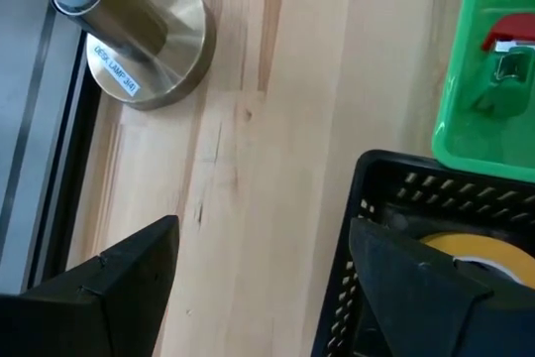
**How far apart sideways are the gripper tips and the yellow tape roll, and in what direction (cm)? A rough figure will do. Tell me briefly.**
10 cm to the right, roughly.

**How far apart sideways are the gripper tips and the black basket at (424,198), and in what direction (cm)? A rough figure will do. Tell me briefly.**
8 cm to the right, roughly.

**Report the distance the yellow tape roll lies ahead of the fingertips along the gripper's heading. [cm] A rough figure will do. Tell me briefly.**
Approximately 2 cm.

